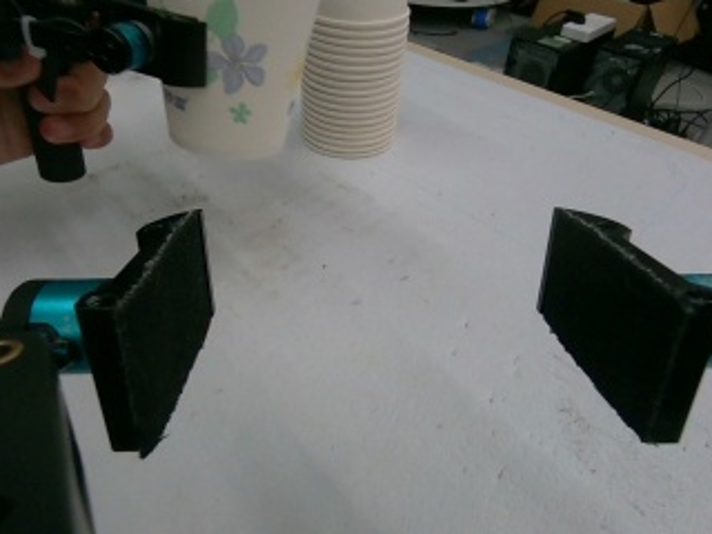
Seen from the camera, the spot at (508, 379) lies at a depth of 220 mm.
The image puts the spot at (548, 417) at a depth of 207 mm.
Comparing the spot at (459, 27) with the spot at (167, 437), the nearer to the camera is the spot at (167, 437).
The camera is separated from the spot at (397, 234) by 291 mm.
